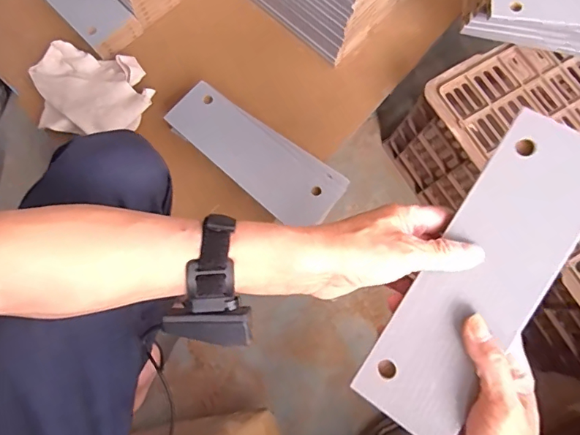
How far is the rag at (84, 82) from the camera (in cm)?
73.7
